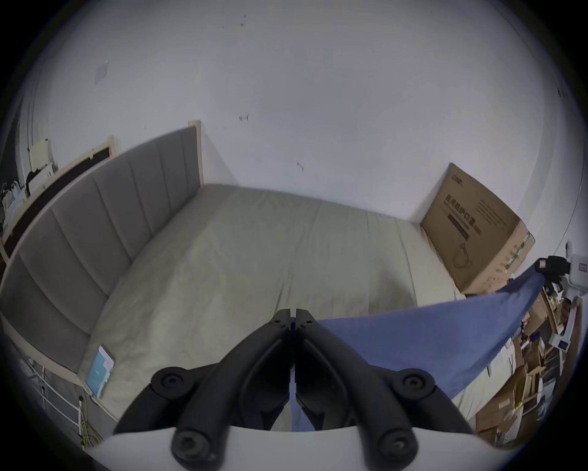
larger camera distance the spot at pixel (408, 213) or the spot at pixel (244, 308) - The spot at pixel (408, 213)
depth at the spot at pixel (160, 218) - 607 millimeters
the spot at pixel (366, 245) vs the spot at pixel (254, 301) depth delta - 279 millimeters
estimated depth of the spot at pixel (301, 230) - 741 millimeters
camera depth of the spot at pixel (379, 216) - 973 millimeters
